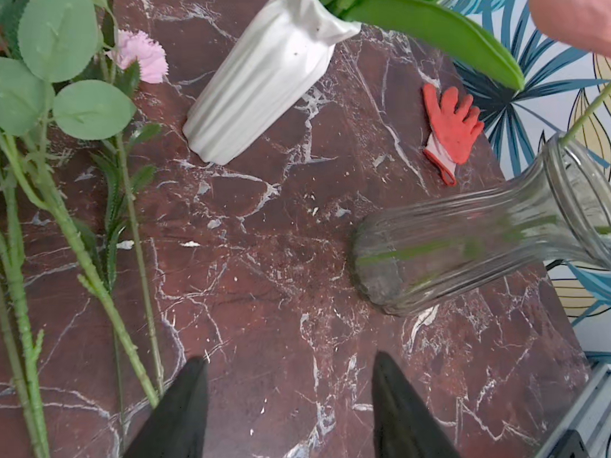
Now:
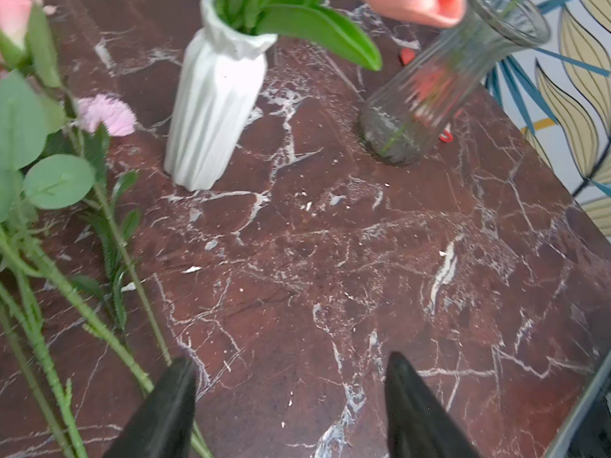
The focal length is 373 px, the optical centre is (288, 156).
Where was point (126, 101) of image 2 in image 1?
[163, 48]
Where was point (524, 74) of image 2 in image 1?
[527, 141]
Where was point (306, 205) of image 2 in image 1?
[313, 210]
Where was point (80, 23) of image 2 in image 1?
out of view
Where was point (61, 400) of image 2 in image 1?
[29, 352]
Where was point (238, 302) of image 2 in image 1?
[230, 291]
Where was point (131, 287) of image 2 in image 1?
[127, 246]
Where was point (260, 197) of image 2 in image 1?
[270, 188]
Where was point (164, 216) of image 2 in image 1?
[173, 180]
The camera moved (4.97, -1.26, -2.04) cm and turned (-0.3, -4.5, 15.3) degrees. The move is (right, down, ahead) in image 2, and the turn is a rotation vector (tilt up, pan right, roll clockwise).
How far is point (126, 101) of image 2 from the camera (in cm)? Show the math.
Match in image 1: (163, 48)
Lens distortion: small, but non-square pixels can throw off triangulation
Depth ≈ 39.7 cm
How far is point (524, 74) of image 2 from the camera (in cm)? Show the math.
Match in image 1: (527, 141)
Lens distortion: small
Corrected for the turn = (527, 141) rotated by (0.3, 4.5, -15.3) degrees = (557, 68)
Parallax in x = 557 - 524 = 33 px
Pixels from centre = 557 - 288 = 269 px
Depth = (focal length × move right - pixels from centre × move ahead) / parallax = (373 × 4.97 - 269 × (-2.04)) / 33 = (1853.81 - (-548.76)) / 33 = 2402.57 / 33 = 72.8 cm
